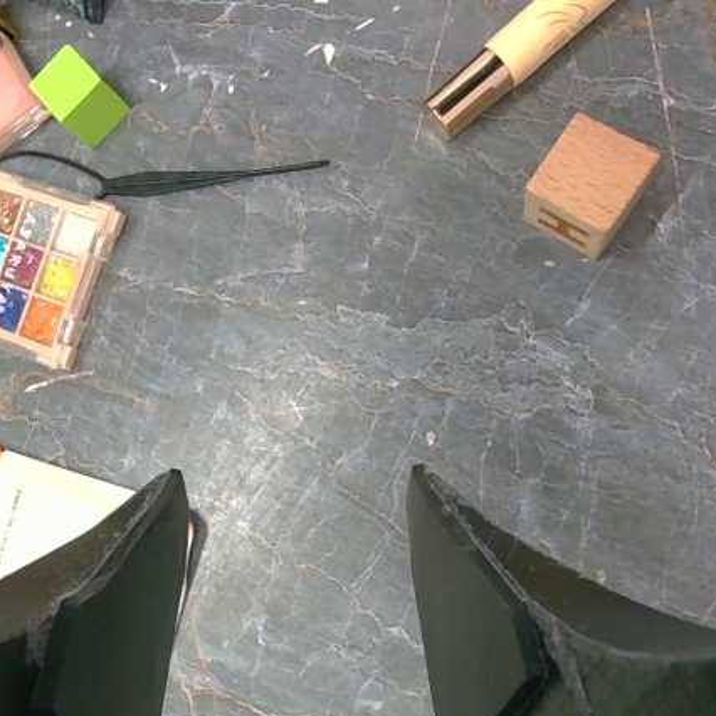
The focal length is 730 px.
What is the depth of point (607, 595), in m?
0.085
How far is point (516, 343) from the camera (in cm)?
25.6
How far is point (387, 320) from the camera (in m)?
0.270
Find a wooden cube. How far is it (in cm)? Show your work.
Pixel: (597, 168)
Edges: (547, 158), (630, 208)
Size in the image = √((630 − 547)² + (208 − 158)²) = 97 px
Actual size ≈ 3.0 cm
Depth = focal length × actual size / size in the image = 730 × 3.0 / 97 = 22.6 cm
